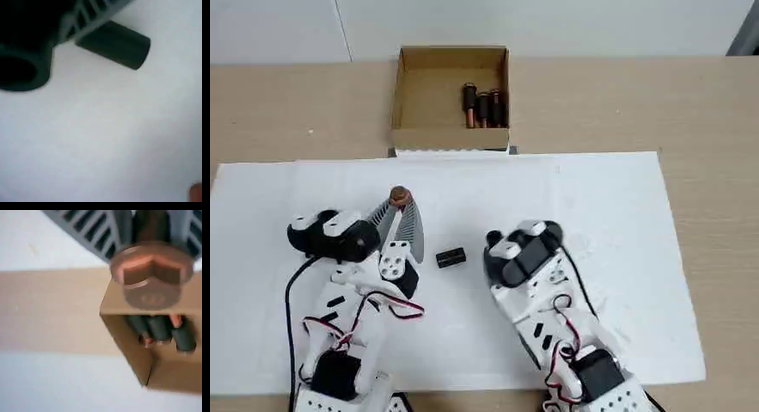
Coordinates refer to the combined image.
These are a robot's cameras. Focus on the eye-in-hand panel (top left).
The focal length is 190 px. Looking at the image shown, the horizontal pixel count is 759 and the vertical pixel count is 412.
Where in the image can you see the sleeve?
(115, 44)

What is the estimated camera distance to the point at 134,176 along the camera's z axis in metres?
0.201

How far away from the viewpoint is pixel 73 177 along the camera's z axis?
20.4cm

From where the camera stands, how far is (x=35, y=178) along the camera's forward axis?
204mm

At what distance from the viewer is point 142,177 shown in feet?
0.656

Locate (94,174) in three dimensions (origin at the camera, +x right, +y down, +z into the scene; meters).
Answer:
(-0.007, 0.078, 0.204)

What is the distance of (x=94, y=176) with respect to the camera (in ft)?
0.665

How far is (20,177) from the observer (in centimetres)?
20.4

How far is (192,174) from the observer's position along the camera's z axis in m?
0.199

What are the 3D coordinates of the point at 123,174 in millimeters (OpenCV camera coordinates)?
(24, 78, 203)

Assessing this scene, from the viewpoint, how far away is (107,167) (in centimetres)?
20.9
